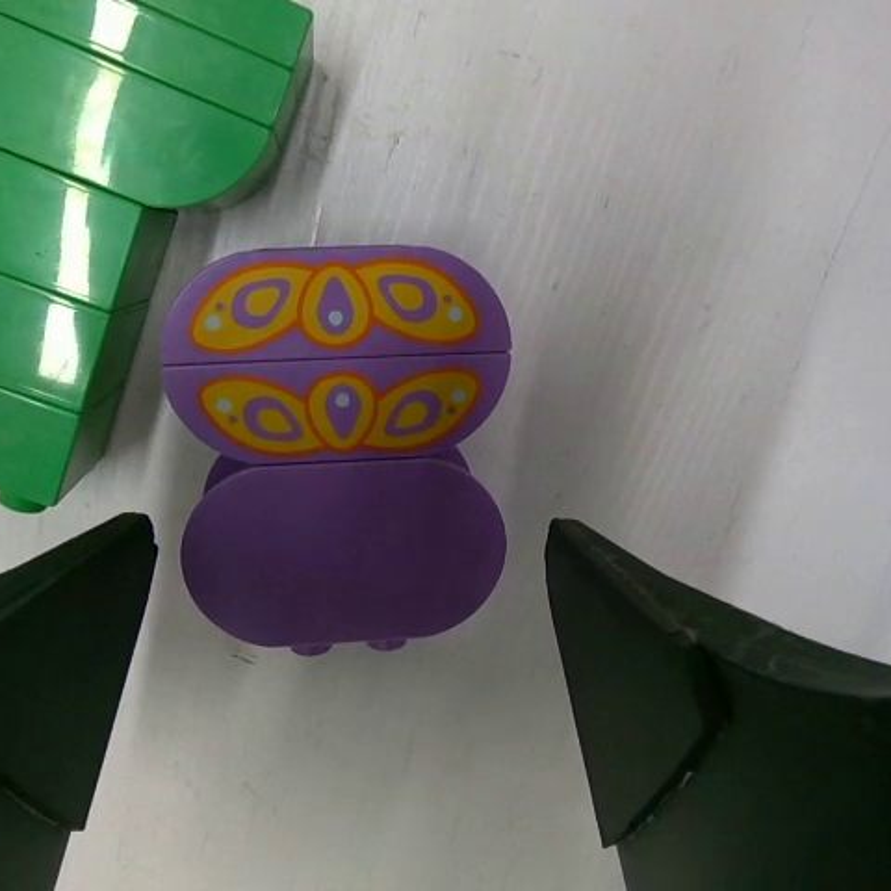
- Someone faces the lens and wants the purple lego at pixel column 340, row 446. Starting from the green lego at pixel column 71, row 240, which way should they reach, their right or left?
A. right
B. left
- B
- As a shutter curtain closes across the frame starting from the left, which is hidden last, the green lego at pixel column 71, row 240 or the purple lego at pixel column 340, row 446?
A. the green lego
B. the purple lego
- B
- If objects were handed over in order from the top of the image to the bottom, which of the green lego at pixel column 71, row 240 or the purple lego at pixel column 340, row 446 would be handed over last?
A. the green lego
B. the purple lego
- B
